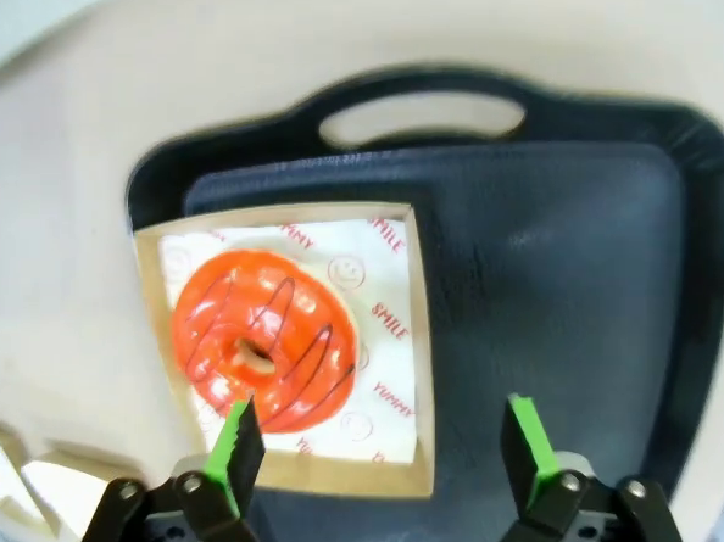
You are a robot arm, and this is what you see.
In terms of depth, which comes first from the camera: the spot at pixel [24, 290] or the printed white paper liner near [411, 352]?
the printed white paper liner near [411, 352]
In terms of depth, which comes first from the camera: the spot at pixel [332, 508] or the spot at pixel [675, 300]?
the spot at pixel [675, 300]
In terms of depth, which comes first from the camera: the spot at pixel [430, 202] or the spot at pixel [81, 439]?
the spot at pixel [430, 202]
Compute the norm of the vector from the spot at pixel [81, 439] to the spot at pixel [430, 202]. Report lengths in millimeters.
336 millimetres
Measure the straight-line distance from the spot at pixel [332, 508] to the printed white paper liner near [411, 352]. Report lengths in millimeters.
140 millimetres
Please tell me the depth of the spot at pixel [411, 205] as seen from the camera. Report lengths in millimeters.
197 millimetres
